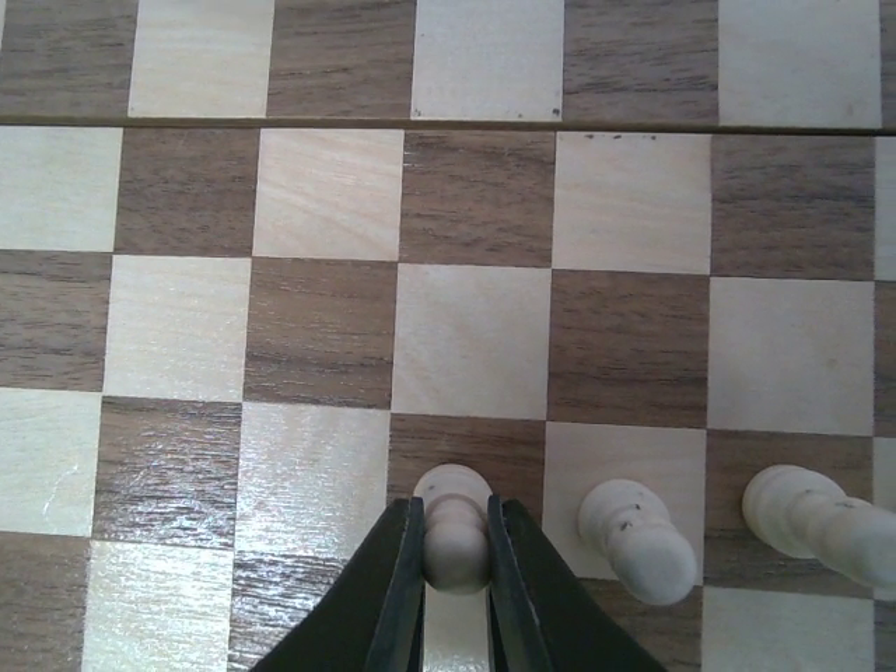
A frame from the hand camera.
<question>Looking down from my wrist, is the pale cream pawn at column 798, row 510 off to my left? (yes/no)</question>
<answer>no</answer>
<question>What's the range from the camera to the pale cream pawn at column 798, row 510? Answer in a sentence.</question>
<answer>In camera coordinates, the pale cream pawn at column 798, row 510 has a depth of 9.0 centimetres.</answer>
